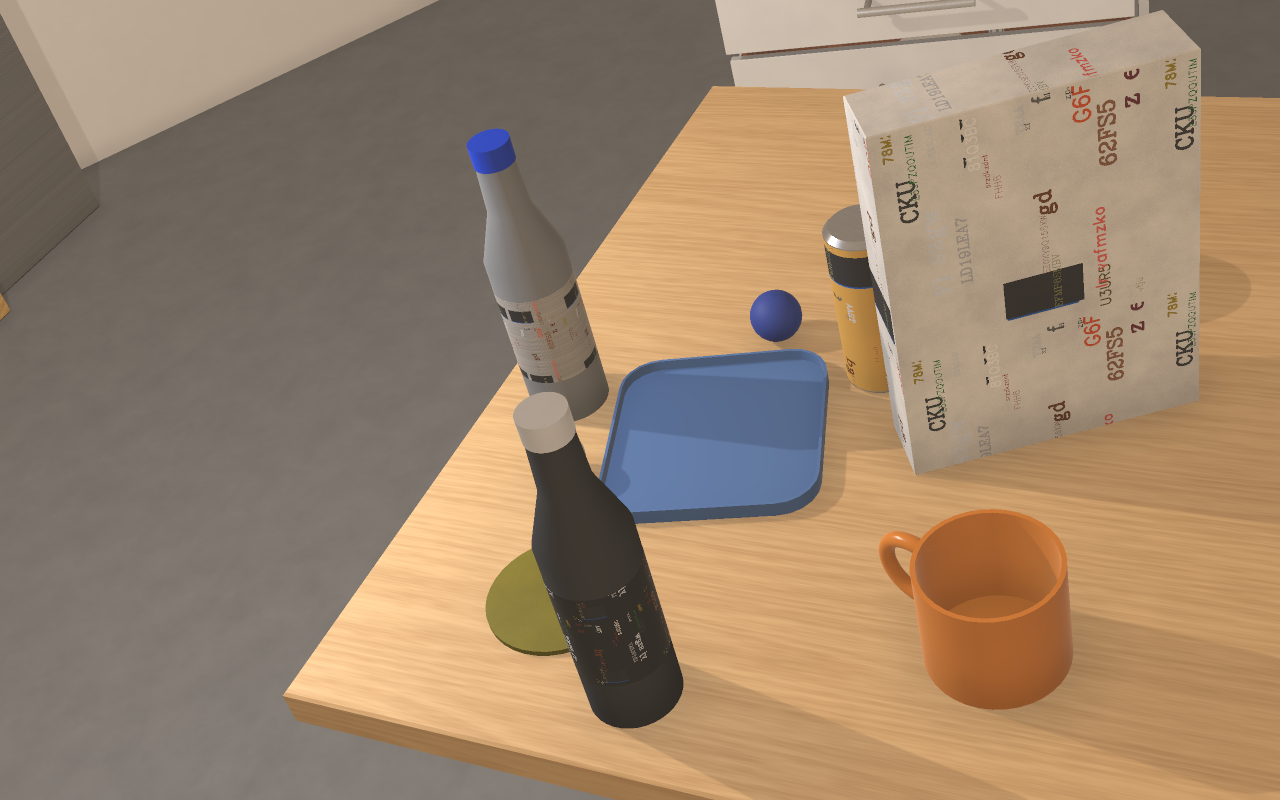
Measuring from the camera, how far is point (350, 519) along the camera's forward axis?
2.197 metres

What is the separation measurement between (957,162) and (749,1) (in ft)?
3.350

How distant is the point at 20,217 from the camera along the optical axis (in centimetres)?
291.5

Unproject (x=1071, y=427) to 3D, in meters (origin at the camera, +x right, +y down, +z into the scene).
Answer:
(0.290, 0.018, 1.052)

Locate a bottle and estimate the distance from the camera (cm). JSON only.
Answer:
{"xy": [596, 574], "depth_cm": 86.4}

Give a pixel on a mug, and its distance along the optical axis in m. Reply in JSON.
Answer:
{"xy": [988, 584], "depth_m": 0.954}

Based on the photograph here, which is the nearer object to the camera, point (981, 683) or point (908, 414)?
point (981, 683)

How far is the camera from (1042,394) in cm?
103.1

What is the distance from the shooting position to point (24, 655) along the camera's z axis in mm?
2129

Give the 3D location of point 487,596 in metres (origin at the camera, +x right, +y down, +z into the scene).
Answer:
(-0.103, 0.132, 1.056)

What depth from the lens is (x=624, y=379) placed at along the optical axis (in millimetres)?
1191

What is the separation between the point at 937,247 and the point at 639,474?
11.31 inches

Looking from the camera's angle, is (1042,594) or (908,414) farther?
(908,414)

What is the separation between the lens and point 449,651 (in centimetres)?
103.0

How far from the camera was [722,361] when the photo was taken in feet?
3.902

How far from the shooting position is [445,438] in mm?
2289

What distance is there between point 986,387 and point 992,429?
1.47 inches

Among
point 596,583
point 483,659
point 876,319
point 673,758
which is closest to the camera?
point 596,583

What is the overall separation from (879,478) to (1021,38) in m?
0.957
